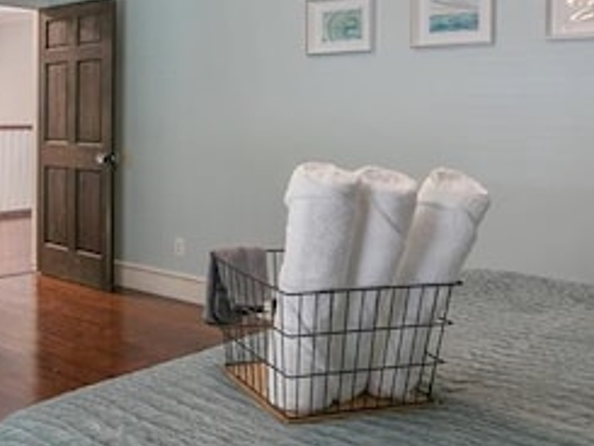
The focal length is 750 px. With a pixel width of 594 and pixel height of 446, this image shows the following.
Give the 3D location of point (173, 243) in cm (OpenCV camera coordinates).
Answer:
(-85, 14, 507)

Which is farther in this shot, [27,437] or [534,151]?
[534,151]

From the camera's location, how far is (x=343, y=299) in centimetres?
112

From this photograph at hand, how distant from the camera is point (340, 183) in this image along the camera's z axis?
3.52 feet

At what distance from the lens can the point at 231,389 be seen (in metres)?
1.16

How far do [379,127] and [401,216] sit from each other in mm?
3098

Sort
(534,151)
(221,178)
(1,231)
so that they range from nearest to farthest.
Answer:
(534,151) → (221,178) → (1,231)

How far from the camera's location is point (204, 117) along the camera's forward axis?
15.9 feet

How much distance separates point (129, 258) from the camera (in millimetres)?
5308

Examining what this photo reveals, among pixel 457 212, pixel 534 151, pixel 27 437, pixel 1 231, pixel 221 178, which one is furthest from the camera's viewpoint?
pixel 1 231

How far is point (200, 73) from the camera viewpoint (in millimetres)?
4827

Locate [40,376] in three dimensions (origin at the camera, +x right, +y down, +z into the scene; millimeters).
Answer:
(-1208, 726, 3440)

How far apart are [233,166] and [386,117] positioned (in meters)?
1.06

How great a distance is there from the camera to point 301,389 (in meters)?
1.08

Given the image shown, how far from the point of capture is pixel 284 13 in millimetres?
4430

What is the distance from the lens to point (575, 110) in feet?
12.0

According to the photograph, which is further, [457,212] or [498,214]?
[498,214]

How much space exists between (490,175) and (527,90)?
1.42 feet

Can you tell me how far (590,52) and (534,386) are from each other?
8.79 feet

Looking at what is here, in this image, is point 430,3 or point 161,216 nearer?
point 430,3

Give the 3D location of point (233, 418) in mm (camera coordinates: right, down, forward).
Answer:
(-92, 263, 1058)

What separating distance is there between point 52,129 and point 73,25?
2.75 ft

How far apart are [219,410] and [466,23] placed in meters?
3.20
